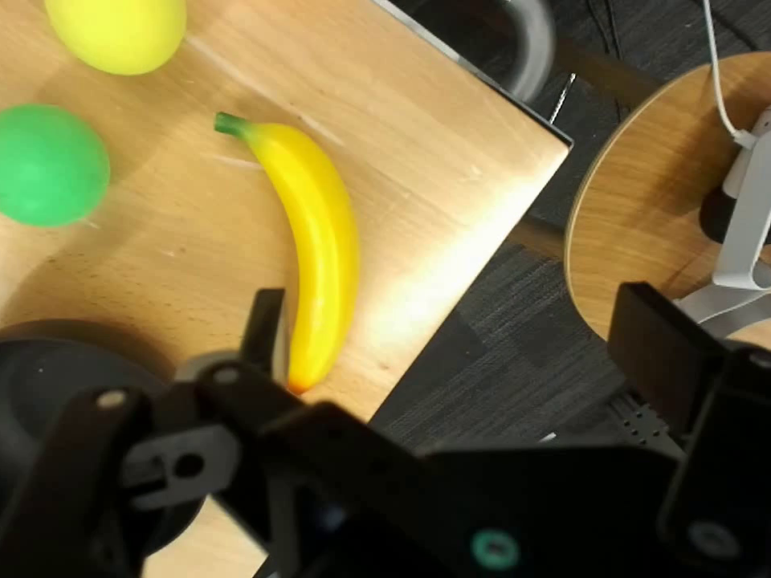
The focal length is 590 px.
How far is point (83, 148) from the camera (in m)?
0.30
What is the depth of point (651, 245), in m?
0.54
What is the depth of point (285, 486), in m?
0.09
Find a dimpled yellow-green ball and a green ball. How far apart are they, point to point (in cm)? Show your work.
Dimpled yellow-green ball: at (122, 34), depth: about 26.9 cm
Green ball: at (40, 161), depth: about 28.9 cm
Difference across the image: about 7.2 cm
Depth difference = 28.9 - 26.9 = 2.0 cm
Total distance = sqrt(difference across the image^2 + depth difference^2) = sqrt(7.2^2 + 2.0^2) = 7.5 cm
